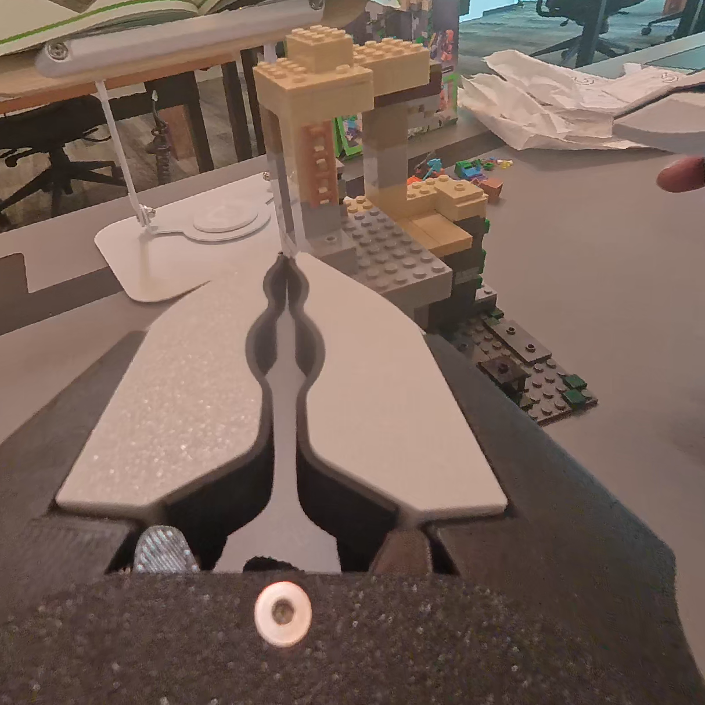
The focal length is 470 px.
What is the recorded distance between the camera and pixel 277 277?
11.3 centimetres

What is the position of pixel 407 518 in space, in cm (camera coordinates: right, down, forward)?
(0.6, 2.1, 6.8)

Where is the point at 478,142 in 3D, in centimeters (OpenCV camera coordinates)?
(14.1, -24.9, 53.8)

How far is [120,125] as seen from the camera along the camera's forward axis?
2955mm

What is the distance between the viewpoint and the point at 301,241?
0.20 m

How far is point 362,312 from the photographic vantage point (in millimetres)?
103

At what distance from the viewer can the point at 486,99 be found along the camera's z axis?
573 millimetres

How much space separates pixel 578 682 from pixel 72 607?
0.05 m

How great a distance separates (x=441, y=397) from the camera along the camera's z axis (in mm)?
86

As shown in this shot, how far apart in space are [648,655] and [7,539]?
2.95 inches

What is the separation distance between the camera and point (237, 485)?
0.07m

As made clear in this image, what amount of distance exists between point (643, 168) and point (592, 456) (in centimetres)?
35.4

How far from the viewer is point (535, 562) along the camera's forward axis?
0.215 ft

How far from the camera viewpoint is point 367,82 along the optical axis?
0.516 feet

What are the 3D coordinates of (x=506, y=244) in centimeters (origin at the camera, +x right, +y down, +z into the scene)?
(11.6, -8.9, 37.8)
